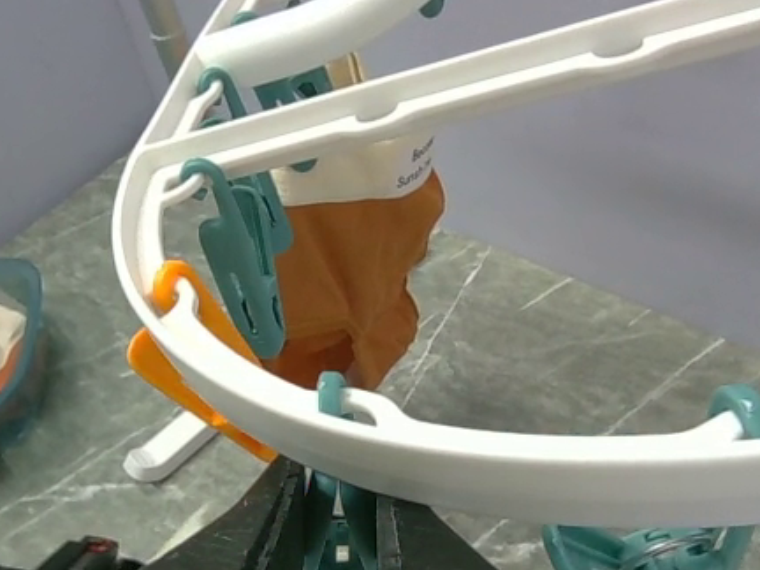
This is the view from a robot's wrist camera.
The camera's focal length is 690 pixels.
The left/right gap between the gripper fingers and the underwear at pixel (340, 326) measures 6 mm left.
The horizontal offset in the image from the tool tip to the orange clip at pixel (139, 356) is 49 mm left.
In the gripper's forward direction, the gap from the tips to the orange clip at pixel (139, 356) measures 27 mm.
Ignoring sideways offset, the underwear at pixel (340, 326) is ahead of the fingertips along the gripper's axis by 117 mm.
